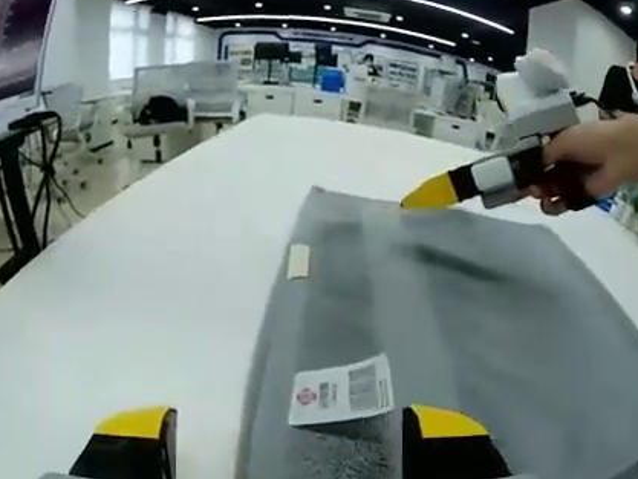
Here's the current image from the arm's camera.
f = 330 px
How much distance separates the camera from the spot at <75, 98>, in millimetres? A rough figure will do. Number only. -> 2130
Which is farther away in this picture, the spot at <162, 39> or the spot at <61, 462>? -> spot at <162, 39>
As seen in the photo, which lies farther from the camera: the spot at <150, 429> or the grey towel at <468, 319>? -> grey towel at <468, 319>
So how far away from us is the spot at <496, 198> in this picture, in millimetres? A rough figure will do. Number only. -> 267
